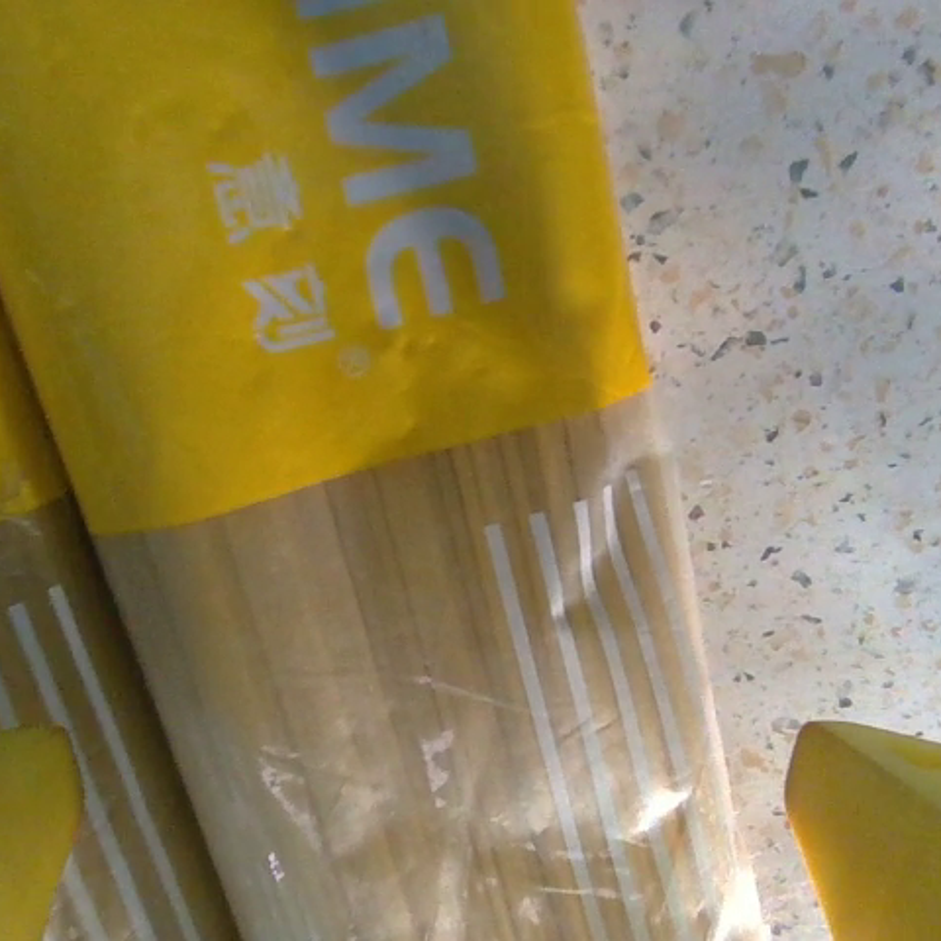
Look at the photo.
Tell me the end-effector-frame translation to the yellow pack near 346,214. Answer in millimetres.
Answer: 10 millimetres left, 61 millimetres up and 22 millimetres forward
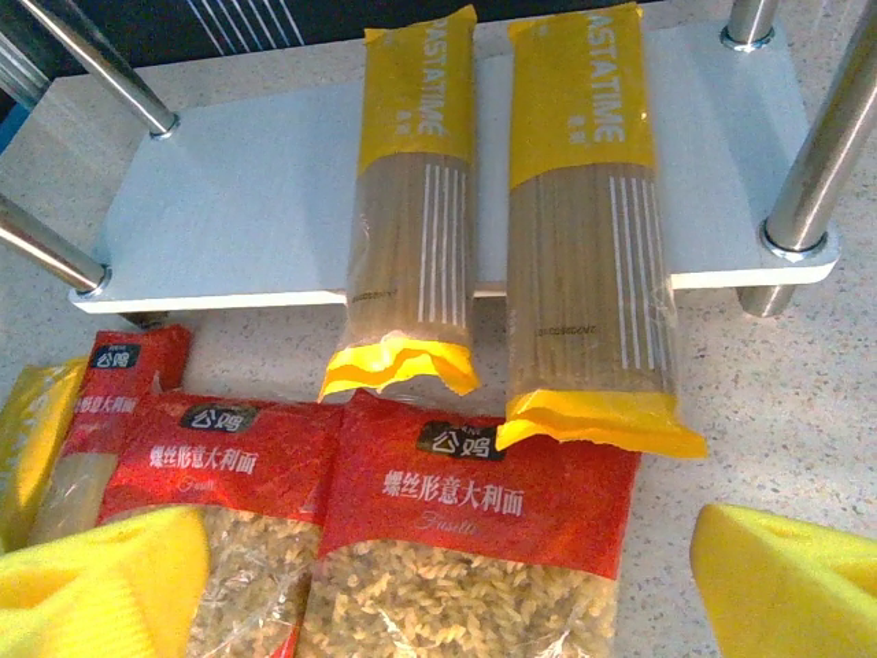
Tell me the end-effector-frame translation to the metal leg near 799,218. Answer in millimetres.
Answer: 164 millimetres right, 12 millimetres up and 176 millimetres forward
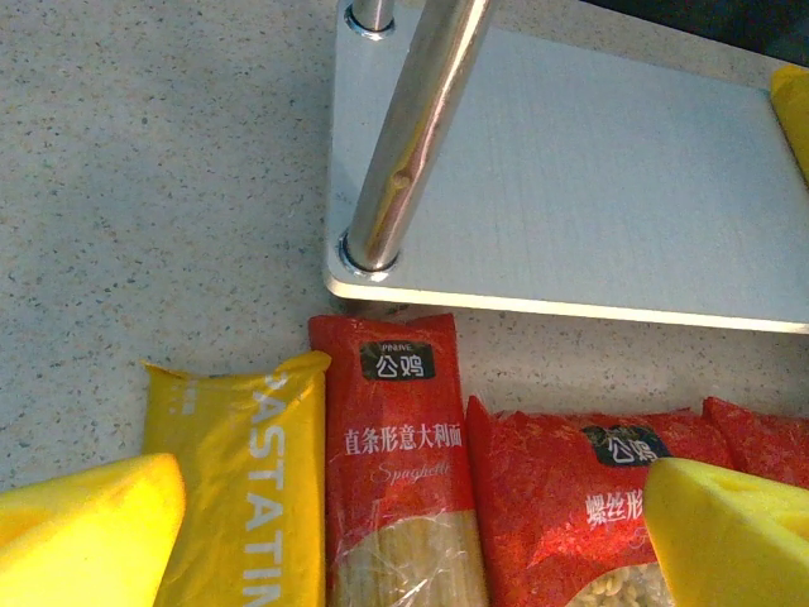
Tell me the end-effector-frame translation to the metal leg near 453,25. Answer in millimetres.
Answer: 11 millimetres right, 80 millimetres up and 94 millimetres forward
